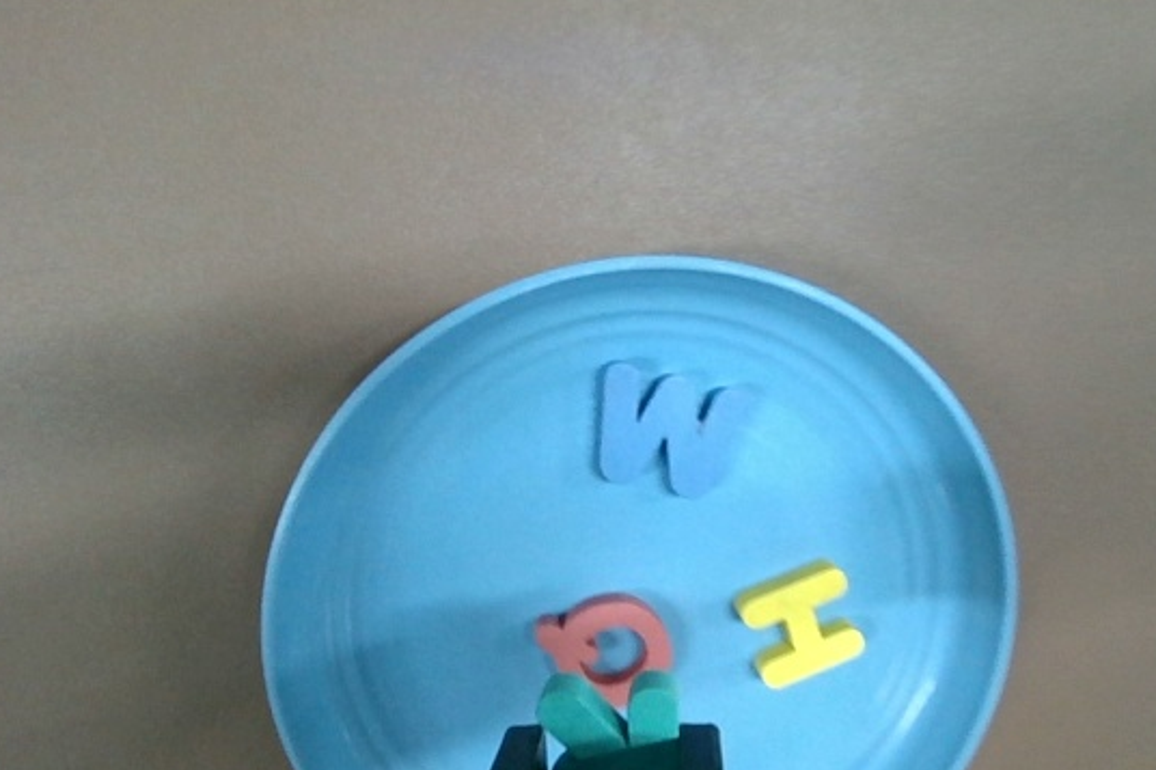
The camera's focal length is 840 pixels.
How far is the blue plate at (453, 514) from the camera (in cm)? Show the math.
Physical size ≈ 19.1 cm
Edges: (269, 560), (1011, 553)
Size in pixels = √((1011 − 269)² + (560 − 553)²) = 742 px
Depth = focal length × physical size ÷ size in pixels = 840 × 19.1 ÷ 742 = 21.6 cm
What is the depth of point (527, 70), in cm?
20.6
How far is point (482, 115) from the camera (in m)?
0.207
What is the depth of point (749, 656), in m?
0.243
